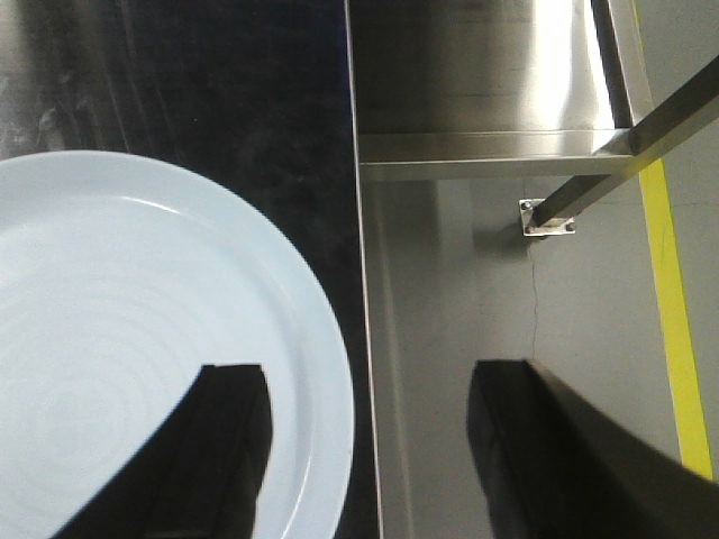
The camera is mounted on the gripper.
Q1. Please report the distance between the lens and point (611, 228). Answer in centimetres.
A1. 117.0 centimetres

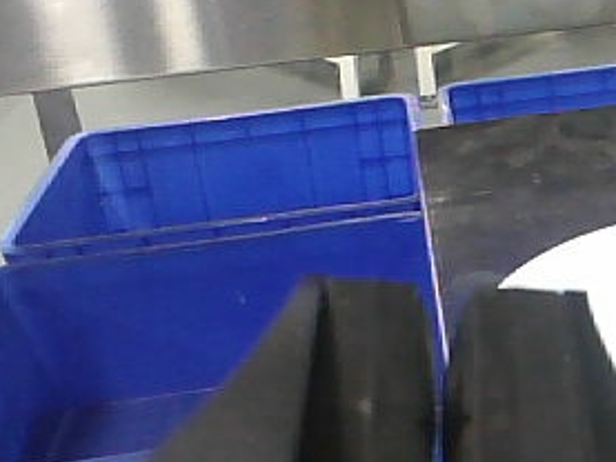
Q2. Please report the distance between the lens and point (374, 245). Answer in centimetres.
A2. 110.9 centimetres

